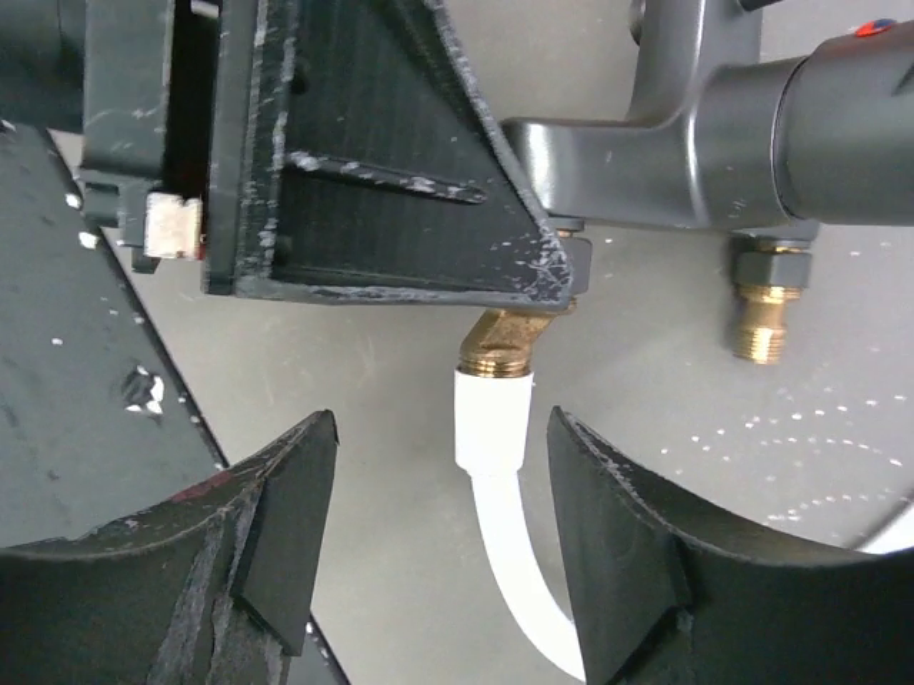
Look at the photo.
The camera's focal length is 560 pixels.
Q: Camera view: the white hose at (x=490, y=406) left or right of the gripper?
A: Right
